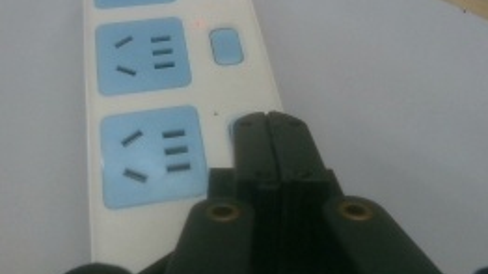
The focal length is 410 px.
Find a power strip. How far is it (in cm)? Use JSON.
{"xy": [177, 60], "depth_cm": 15.6}
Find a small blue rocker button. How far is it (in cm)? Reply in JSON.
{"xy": [224, 38], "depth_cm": 16.3}
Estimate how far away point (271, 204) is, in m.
0.08
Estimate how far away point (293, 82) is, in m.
0.19
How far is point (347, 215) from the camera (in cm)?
7.2
